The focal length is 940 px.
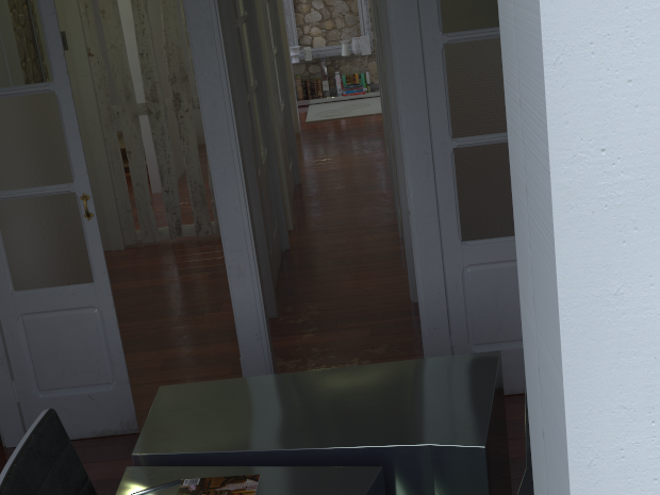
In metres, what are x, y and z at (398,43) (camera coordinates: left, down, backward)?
(-0.27, -0.81, -3.72)

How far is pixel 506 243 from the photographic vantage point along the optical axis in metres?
3.99

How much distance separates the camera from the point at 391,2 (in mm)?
3681

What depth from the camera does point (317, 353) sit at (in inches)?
192

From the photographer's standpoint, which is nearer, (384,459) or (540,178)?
(540,178)

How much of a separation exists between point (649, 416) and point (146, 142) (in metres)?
7.70

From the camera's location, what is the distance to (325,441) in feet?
9.02

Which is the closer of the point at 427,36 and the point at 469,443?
the point at 469,443

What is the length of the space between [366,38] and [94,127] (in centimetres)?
562

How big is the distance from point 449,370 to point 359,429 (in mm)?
431

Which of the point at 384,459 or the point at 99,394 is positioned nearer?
the point at 384,459

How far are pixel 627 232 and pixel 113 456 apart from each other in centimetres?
354

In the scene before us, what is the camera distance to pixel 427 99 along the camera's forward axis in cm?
382

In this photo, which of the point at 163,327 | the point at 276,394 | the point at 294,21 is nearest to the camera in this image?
the point at 276,394

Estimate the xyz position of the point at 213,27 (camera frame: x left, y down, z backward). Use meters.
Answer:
(0.47, -0.88, -3.72)

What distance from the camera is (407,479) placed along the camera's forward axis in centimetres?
271

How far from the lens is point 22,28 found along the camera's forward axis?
375cm

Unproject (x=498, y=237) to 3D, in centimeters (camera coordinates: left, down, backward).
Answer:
(-72, -4, -400)

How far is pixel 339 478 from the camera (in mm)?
2558

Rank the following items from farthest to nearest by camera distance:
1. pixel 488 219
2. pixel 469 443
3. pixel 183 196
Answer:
pixel 183 196, pixel 488 219, pixel 469 443

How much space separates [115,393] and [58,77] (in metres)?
1.42

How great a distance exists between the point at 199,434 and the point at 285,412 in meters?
0.27

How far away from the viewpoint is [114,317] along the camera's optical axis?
413 centimetres
